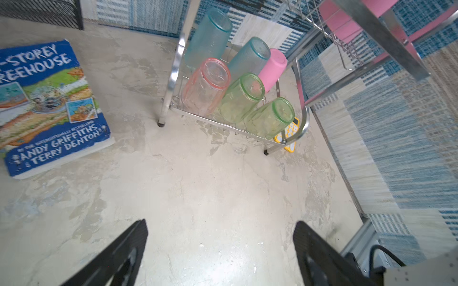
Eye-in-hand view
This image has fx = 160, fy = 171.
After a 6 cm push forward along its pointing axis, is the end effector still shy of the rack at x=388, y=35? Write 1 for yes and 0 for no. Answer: 1
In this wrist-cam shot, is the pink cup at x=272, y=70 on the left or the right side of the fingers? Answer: Right
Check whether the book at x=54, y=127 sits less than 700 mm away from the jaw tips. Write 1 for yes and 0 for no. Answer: 1
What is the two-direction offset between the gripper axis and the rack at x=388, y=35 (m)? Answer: Right: 0.179 m, up: 0.103 m
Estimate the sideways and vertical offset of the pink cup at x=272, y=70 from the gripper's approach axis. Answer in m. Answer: Right: 0.140 m, up: 0.049 m
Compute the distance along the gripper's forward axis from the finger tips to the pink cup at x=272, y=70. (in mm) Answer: 373 mm
